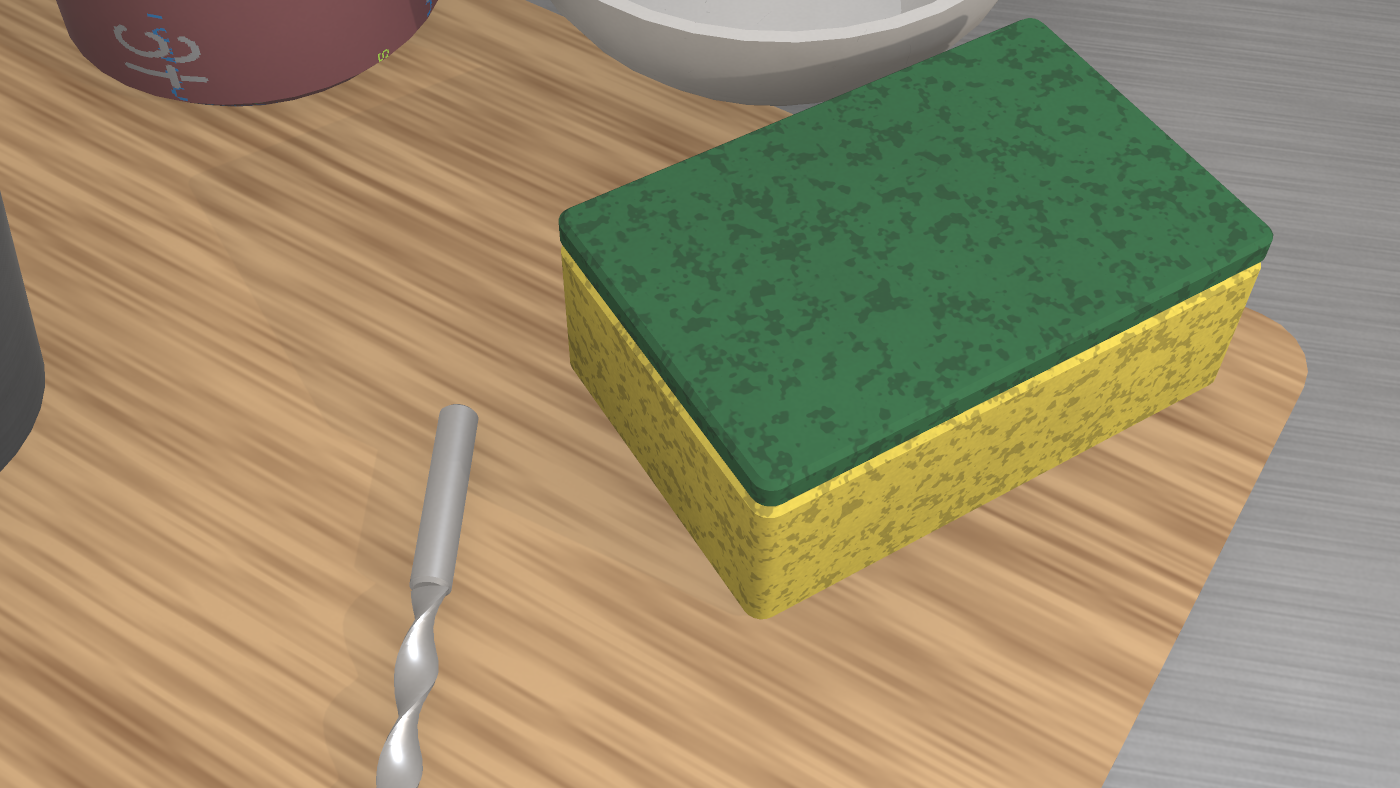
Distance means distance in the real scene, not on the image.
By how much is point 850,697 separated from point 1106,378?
66mm

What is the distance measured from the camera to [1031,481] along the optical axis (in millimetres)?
283

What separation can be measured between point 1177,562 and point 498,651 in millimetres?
112

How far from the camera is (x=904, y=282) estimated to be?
258mm

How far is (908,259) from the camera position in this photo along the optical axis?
261mm

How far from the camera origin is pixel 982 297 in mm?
257

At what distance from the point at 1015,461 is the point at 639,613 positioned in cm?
6.6

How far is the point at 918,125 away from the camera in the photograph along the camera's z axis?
0.280 meters

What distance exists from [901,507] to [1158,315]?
0.169 feet

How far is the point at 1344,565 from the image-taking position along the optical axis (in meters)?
0.274

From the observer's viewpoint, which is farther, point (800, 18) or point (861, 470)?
point (800, 18)

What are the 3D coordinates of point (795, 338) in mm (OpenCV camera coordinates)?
(14, -8, 251)

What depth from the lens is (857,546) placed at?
26.3cm

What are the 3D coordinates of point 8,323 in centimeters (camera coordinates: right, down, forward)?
(-11.2, -1.1, 26.9)

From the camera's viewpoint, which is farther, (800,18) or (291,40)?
(800,18)

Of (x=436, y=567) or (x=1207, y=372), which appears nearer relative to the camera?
(x=436, y=567)

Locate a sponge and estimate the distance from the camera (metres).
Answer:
(901,305), 0.255 metres

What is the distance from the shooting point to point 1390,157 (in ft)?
1.095
